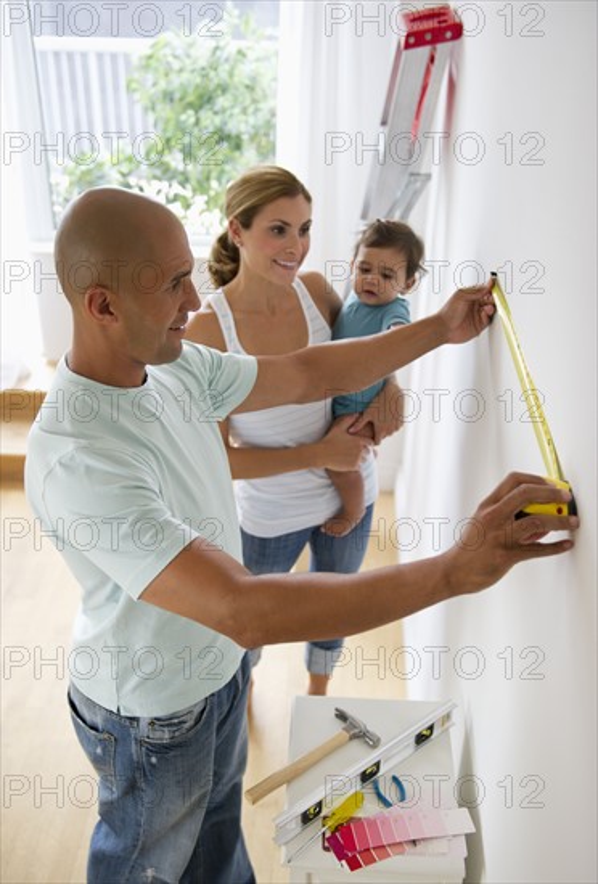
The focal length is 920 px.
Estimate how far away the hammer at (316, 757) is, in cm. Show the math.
Opposite edges: (244, 796), (377, 735)
Physical size across the line of sight ≈ 24.2 cm
Size in the image = sqrt((377 - 244)^2 + (796 - 735)^2) = 146 px
Depth = focal length * physical size / size in the image = 920 * 24.2 / 146 = 152.5 cm
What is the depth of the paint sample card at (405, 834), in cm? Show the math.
Opposite edges: (331, 853), (467, 810)
Physical size across the line of sight ≈ 21.1 cm
Size in the image = sqrt((467 - 331)^2 + (853 - 810)^2) = 143 px
Depth = focal length * physical size / size in the image = 920 * 21.1 / 143 = 135.7 cm
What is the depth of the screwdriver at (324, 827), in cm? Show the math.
Opposite edges: (284, 854), (364, 797)
Physical size across the line of sight ≈ 14.9 cm
Size in the image = sqrt((364 - 284)^2 + (854 - 797)^2) = 98 px
Depth = focal length * physical size / size in the image = 920 * 14.9 / 98 = 139.9 cm
